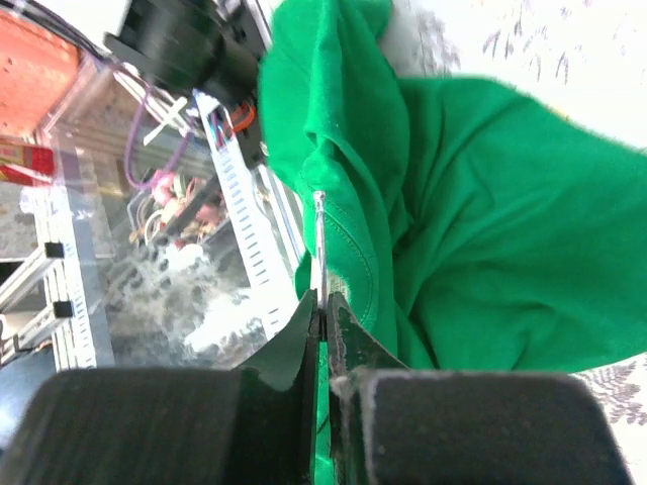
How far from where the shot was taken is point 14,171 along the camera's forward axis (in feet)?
2.145

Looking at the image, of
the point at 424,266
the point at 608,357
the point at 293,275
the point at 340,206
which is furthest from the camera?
the point at 293,275

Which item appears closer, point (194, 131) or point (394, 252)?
point (394, 252)

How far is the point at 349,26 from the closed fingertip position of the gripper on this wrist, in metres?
0.159

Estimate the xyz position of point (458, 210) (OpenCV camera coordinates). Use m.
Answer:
(0.098, -0.027, 0.296)

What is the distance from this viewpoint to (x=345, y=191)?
0.647ft

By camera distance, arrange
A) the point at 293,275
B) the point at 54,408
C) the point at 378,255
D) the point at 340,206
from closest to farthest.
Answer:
1. the point at 54,408
2. the point at 340,206
3. the point at 378,255
4. the point at 293,275

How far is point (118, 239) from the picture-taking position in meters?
0.584

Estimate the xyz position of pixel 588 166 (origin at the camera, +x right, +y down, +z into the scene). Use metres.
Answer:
(0.172, -0.053, 0.257)

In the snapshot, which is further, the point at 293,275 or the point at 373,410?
the point at 293,275

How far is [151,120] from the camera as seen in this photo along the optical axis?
56.3 cm

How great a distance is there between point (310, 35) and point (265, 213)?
217 millimetres

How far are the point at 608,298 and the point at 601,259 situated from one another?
1.00 inches

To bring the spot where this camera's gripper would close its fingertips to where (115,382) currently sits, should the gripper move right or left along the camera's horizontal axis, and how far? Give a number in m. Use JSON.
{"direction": "left", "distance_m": 0.018}

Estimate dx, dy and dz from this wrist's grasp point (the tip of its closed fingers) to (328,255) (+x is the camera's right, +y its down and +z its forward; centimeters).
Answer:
(0.1, -1.5, 3.7)

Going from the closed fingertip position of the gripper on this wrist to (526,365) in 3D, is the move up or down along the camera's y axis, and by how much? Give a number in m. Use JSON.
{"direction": "down", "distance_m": 0.063}

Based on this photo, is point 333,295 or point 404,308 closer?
point 333,295

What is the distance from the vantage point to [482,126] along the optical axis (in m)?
0.299

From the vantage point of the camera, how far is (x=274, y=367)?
3.09 inches

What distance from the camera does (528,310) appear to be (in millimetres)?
276

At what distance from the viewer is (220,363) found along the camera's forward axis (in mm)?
449

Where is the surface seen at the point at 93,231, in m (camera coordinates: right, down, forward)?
(-0.373, -0.024, 0.627)

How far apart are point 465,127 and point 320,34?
0.474ft

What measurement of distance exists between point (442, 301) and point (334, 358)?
0.241 meters

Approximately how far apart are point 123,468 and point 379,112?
9.88 inches

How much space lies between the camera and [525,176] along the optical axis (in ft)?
0.926

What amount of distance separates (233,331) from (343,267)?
0.954 feet
